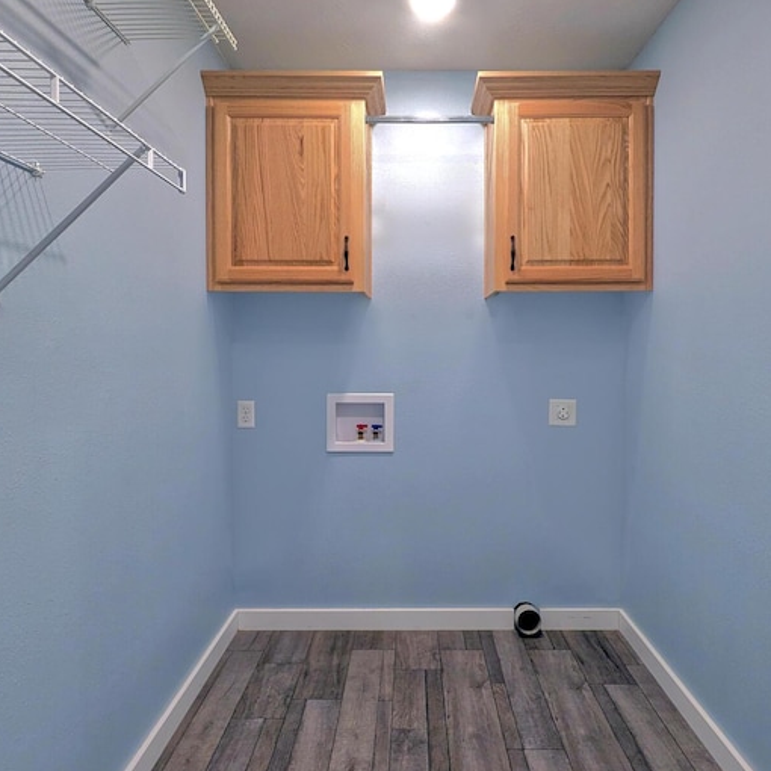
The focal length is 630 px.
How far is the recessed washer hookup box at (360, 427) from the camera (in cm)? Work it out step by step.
Edge pixels: (326, 423), (394, 423)
True size ~ 28.9 cm
Size in pixels = 394 - 326 = 68 px
Depth = focal length * true size / size in pixels = 630 * 28.9 / 68 = 267.8 cm
